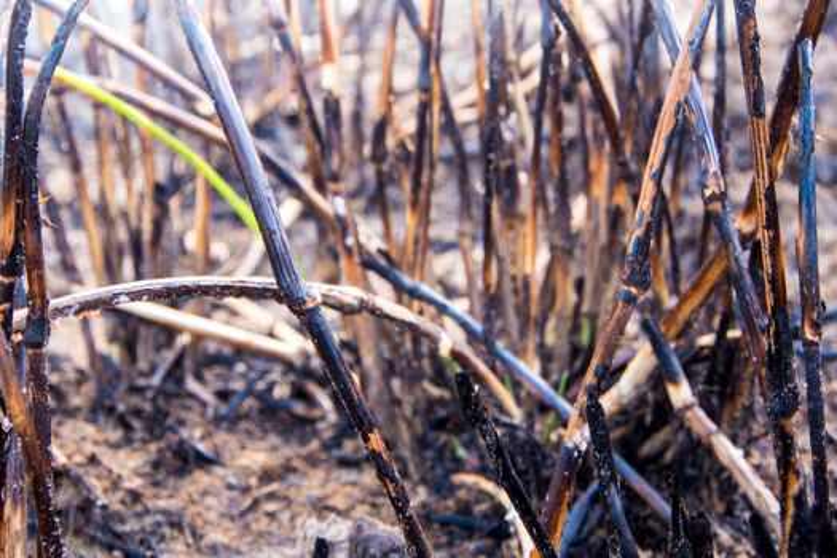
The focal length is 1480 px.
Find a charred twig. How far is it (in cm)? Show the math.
Position in the image: (812, 287)
Edges: (807, 39), (821, 526)
Span in the image = sqrt((821 - 807)^2 + (526 - 39)^2) = 487 px
Real span: about 16.1 cm
Depth = focal length * real span / span in the image = 1480 * 16.1 / 487 = 48.9 cm
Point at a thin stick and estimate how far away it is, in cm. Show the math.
Position in the image: (263, 290)
Edges: (19, 314), (507, 391)
Span in the image = sqrt((507 - 19)^2 + (391 - 314)^2) = 494 px
Real span: about 17.9 cm
Depth = focal length * real span / span in the image = 1480 * 17.9 / 494 = 53.6 cm
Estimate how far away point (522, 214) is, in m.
0.70
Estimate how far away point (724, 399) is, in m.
0.63
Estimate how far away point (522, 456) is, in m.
0.66
